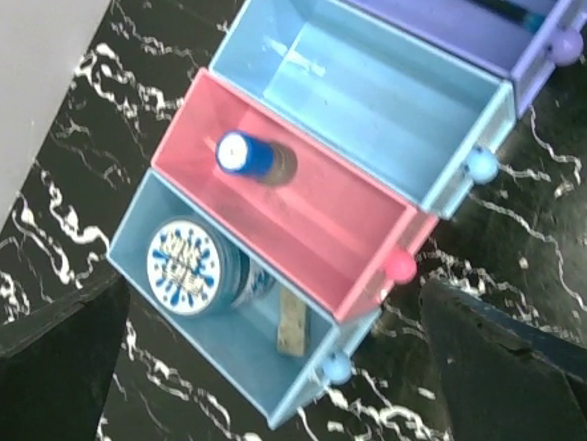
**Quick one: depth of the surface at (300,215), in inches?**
About 14.7 inches.

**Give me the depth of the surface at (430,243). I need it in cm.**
About 33.8 centimeters.

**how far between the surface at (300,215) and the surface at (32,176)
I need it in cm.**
About 29.3 centimeters.

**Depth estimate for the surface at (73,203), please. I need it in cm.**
About 47.4 centimeters.

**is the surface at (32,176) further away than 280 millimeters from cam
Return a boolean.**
True

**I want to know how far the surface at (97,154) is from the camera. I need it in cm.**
About 46.5 centimeters.

